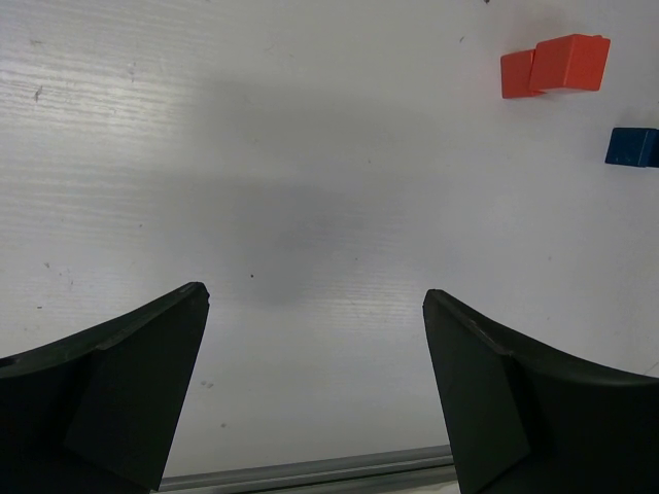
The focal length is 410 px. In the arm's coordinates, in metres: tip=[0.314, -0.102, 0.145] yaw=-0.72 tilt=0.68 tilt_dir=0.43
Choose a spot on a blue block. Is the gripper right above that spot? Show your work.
Blue block: at (634, 146)
Going straight down, the gripper lands at: (259, 224)
Gap right in the image ≈ 0.299 m
Gap up in the image ≈ 0.051 m
Image right, in the arm's axes = (cos(yaw), sin(yaw)) = (cos(-0.72), sin(-0.72)) = (0.752, -0.659)
Image up, in the arm's axes = (-sin(yaw), cos(yaw)) = (0.659, 0.752)
Move = gap right · image right + gap up · image up = 0.299 · (0.752, -0.659) + 0.051 · (0.659, 0.752) = (0.258, -0.159) m
Target = tip + move = (0.314, -0.102) + (0.258, -0.159) = (0.572, -0.261) m
Distance to move = √(0.258² + (-0.159)²) = 0.303 m
Lined up (within 0.02 m)? 0.303 ≥ 0.02, so no
